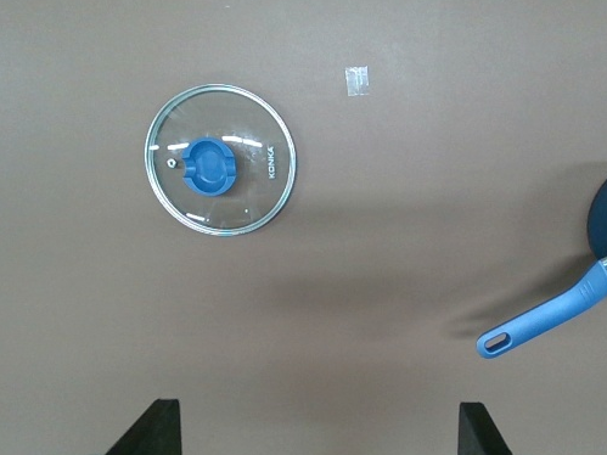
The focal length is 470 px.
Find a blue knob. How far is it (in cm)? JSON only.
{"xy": [208, 159], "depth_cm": 49.7}
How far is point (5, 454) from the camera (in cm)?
63.0
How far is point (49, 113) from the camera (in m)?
0.531
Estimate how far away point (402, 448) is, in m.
0.627
